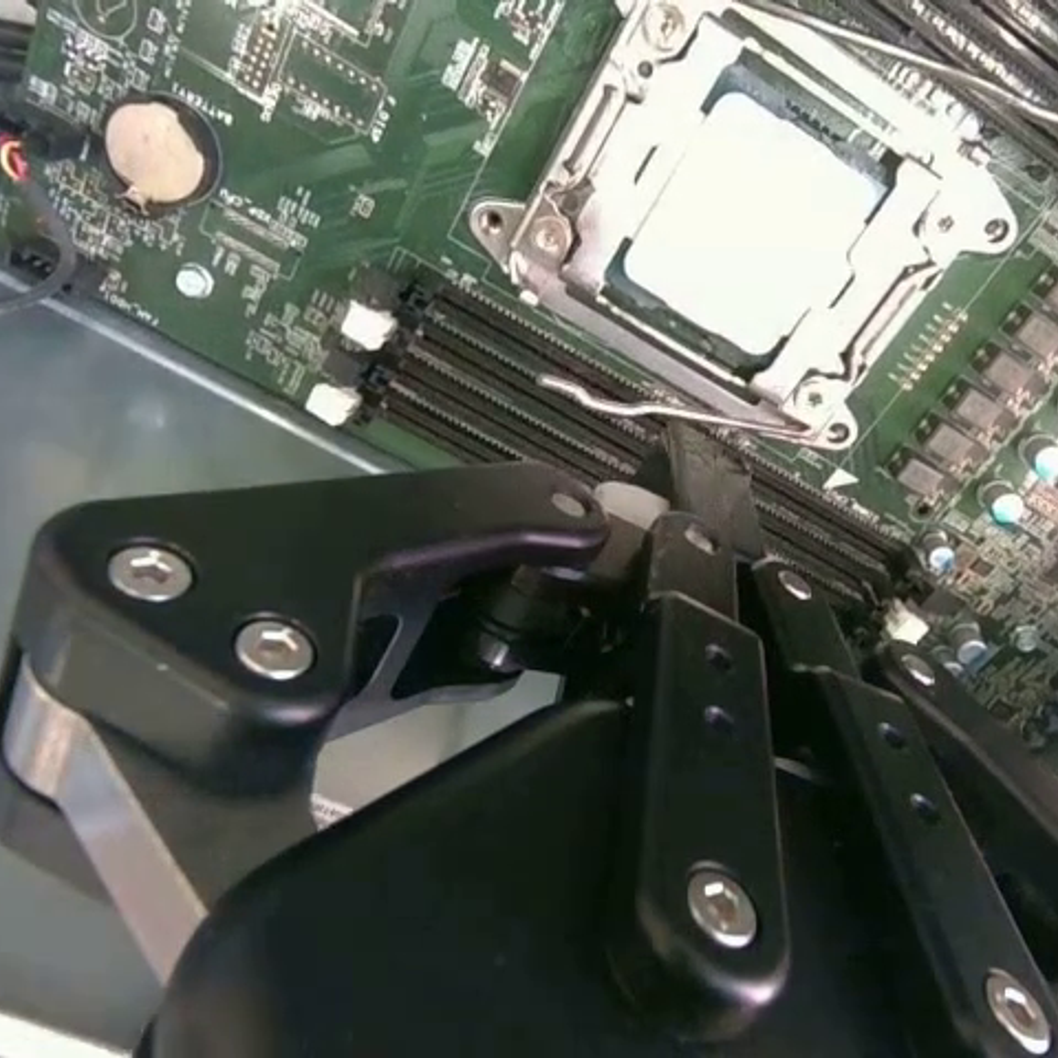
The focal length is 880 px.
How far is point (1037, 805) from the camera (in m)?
0.10
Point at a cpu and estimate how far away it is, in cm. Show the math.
Location: (757, 199)
Edge pixels: (699, 324), (812, 137)
Span in pixels = √((812 − 699)² + (324 − 137)²) = 218 px
Real span ≈ 4.4 cm
Distance from the camera = focal length × real span / span in pixels = 880 × 4.4 / 218 = 17.8 cm
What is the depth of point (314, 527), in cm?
8.5
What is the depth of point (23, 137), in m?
0.17
